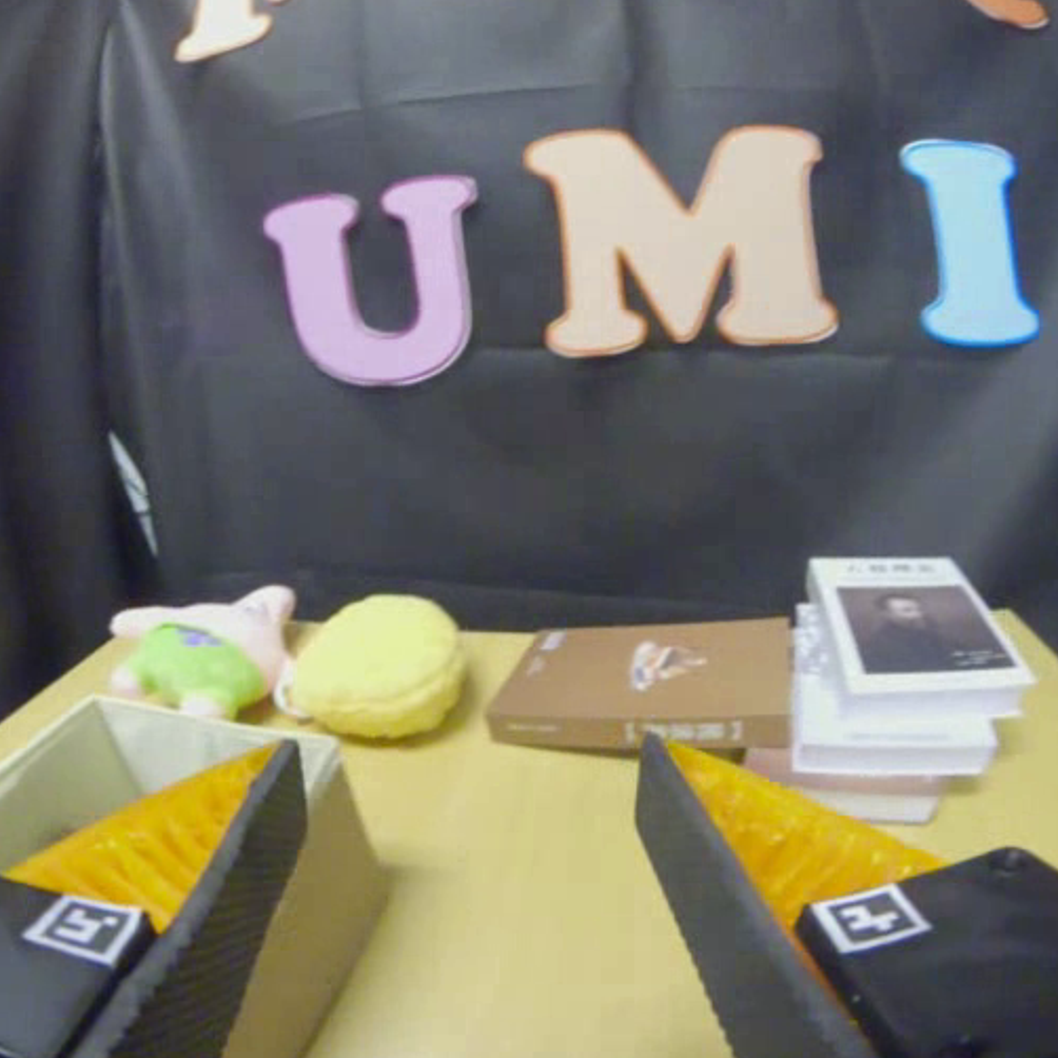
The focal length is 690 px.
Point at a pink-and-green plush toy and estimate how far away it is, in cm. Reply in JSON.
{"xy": [207, 658], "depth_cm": 60.7}
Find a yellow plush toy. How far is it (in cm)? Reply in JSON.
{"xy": [376, 675], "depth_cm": 58.2}
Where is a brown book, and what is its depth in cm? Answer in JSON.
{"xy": [610, 686], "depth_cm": 58.4}
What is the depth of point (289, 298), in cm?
95.9
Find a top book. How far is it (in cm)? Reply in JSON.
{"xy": [919, 643], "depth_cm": 48.5}
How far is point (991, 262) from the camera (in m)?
0.674
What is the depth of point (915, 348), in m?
0.747
